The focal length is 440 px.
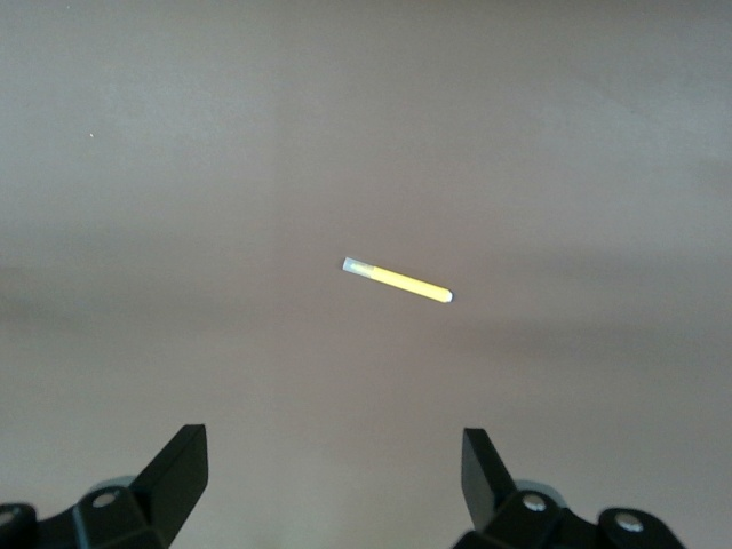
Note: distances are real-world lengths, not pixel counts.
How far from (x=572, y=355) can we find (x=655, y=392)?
0.12 meters

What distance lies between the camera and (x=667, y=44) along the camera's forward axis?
0.45m

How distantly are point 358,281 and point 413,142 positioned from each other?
17.1cm

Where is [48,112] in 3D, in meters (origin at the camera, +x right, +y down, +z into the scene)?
(-0.370, -0.189, 0.506)

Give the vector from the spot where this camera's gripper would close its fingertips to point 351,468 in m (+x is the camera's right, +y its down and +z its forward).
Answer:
(-0.012, 0.198, 0.428)

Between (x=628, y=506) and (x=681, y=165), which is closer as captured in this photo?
(x=681, y=165)

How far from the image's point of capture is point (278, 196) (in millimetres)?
512

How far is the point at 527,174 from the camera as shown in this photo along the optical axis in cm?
48.8

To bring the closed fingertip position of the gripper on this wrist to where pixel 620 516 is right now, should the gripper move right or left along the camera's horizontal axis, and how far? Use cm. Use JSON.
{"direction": "right", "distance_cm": 6.7}

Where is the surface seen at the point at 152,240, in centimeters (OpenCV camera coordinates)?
(-26.2, -4.3, 53.5)

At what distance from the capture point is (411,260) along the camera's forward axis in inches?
20.44

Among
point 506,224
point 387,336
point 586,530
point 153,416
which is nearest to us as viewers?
point 586,530

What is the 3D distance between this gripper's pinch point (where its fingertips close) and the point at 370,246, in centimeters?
36.8

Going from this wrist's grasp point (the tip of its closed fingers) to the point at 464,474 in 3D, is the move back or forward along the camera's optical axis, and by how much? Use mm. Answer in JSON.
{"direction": "back", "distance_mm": 21}

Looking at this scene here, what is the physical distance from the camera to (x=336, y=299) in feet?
1.76

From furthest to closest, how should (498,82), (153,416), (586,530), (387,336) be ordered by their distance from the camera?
(153,416) → (387,336) → (498,82) → (586,530)

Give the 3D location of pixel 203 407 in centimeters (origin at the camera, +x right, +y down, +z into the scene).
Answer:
(-22.0, 17.4, 58.5)

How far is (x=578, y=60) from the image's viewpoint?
458 millimetres

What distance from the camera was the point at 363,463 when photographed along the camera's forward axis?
0.59m

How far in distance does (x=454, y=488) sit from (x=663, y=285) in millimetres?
365

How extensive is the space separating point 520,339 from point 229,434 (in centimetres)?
39.9

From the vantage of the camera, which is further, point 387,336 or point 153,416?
point 153,416

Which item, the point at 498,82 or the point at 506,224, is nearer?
the point at 498,82

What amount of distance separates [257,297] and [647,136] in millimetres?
475

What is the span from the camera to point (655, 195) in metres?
0.48

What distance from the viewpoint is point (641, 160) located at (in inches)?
18.77

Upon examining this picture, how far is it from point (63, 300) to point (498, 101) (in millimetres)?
580
